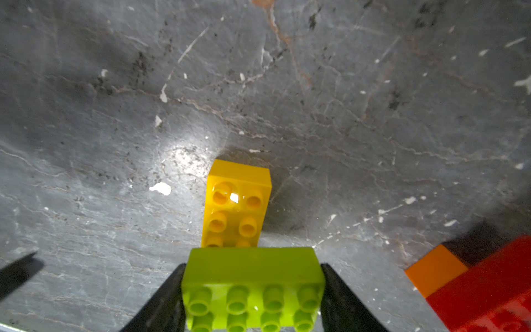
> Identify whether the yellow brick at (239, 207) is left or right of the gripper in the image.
left
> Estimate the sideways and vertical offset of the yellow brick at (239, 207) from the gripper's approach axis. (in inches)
left by 0.4 inches, up by 1.0 inches
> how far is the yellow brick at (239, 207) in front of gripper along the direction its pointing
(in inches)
approximately 0.6 inches
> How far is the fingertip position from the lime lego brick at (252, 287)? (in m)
approximately 0.010 meters
